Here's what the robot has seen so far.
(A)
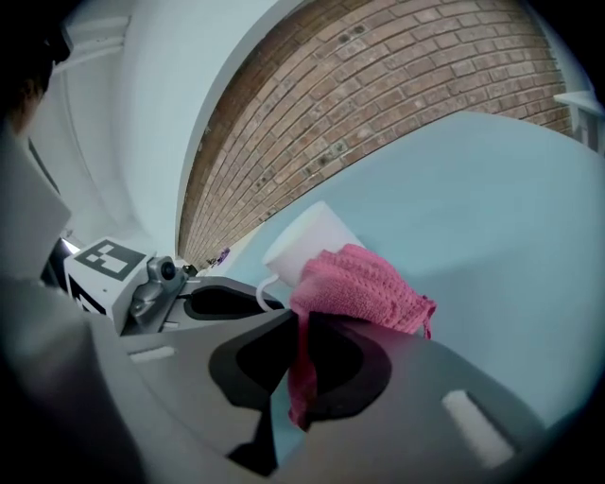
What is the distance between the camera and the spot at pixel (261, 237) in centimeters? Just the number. 68.0
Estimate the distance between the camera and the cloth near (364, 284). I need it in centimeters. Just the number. 8.9
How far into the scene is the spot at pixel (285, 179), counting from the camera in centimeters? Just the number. 70.6
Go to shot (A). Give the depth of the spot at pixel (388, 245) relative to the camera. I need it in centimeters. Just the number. 16.4
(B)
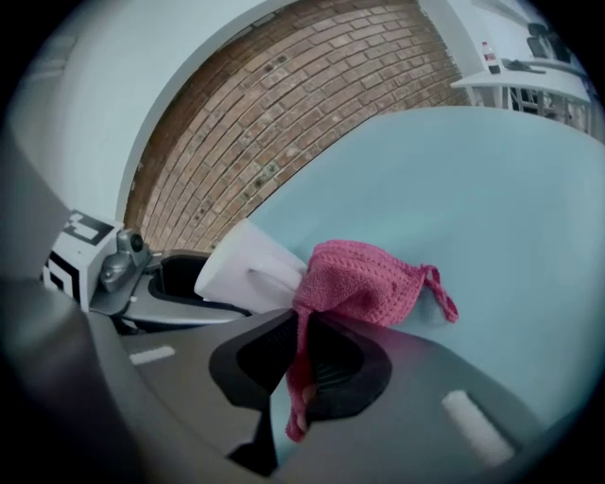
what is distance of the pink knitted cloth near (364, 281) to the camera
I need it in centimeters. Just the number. 9.4
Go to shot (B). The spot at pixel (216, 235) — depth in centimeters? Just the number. 74.5
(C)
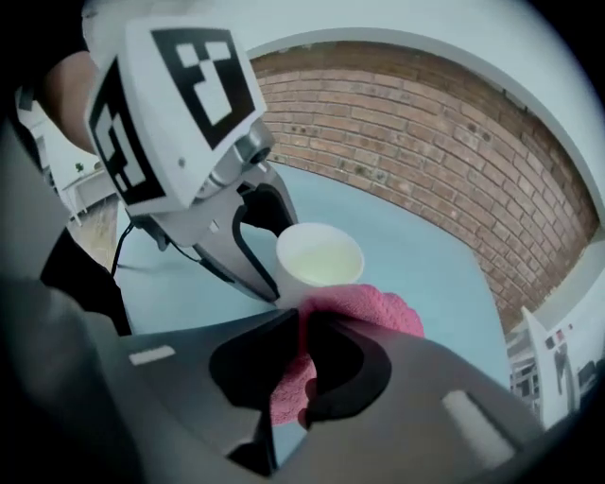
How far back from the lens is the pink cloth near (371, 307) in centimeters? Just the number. 8.6
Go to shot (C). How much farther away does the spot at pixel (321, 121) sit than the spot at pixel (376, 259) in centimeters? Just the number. 28.2
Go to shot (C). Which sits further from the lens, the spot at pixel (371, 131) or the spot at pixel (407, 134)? spot at pixel (371, 131)
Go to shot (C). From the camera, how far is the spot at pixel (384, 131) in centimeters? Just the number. 44.7
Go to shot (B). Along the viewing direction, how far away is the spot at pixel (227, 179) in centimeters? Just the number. 58.7
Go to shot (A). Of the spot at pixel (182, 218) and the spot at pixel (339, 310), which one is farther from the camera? spot at pixel (182, 218)
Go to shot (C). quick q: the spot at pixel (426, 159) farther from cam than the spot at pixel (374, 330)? Yes
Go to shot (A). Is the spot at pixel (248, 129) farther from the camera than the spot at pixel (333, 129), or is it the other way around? spot at pixel (248, 129)
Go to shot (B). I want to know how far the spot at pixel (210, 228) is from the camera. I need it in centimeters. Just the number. 71.4
